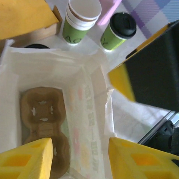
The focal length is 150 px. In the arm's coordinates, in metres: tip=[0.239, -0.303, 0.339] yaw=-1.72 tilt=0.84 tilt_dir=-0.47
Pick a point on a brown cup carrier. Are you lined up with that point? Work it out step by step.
Brown cup carrier: pixel (44, 119)
Where the gripper would land if lowered vertically: (38, 142)
Error right in the picture: about 0.009 m
Error up in the picture: about 0.059 m
Picture right, in the arm's axes = (cos(yaw), sin(yaw)) = (cos(-1.72), sin(-1.72)) = (-0.149, -0.989)
Picture up, in the arm's axes = (-sin(yaw), cos(yaw)) = (0.989, -0.149)
Move = error right * picture right + error up * picture up = 0.009 * (-0.149, -0.989) + 0.059 * (0.989, -0.149) = (0.057, -0.018) m
Target = tip + move = (0.239, -0.303) + (0.057, -0.018) = (0.296, -0.321) m
Distance to move = sqrt(0.057^2 + (-0.018)^2) = 0.060 m
Lined up (within 0.02 m)? 0.060 >= 0.02, so no
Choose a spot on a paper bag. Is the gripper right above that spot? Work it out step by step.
Paper bag: pixel (55, 71)
Where the gripper would land if lowered vertically: (38, 142)
Error right in the picture: about 0.007 m
Error up in the picture: about 0.129 m
Picture right, in the arm's axes = (cos(yaw), sin(yaw)) = (cos(-1.72), sin(-1.72)) = (-0.149, -0.989)
Picture up, in the arm's axes = (-sin(yaw), cos(yaw)) = (0.989, -0.149)
Move = error right * picture right + error up * picture up = 0.007 * (-0.149, -0.989) + 0.129 * (0.989, -0.149) = (0.127, -0.026) m
Target = tip + move = (0.239, -0.303) + (0.127, -0.026) = (0.366, -0.329) m
Distance to move = sqrt(0.127^2 + (-0.026)^2) = 0.130 m
Lined up (within 0.02 m)? 0.130 >= 0.02, so no
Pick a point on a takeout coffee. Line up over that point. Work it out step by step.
Takeout coffee: pixel (120, 31)
Where the gripper would land if lowered vertically: (38, 142)
Error right in the picture: about 0.192 m
Error up in the picture: about 0.299 m
Picture right, in the arm's axes = (cos(yaw), sin(yaw)) = (cos(-1.72), sin(-1.72)) = (-0.149, -0.989)
Picture up, in the arm's axes = (-sin(yaw), cos(yaw)) = (0.989, -0.149)
Move = error right * picture right + error up * picture up = 0.192 * (-0.149, -0.989) + 0.299 * (0.989, -0.149) = (0.267, -0.234) m
Target = tip + move = (0.239, -0.303) + (0.267, -0.234) = (0.506, -0.537) m
Distance to move = sqrt(0.267^2 + (-0.234)^2) = 0.355 m
Lined up already (within 0.02 m)? 0.355 >= 0.02, so no
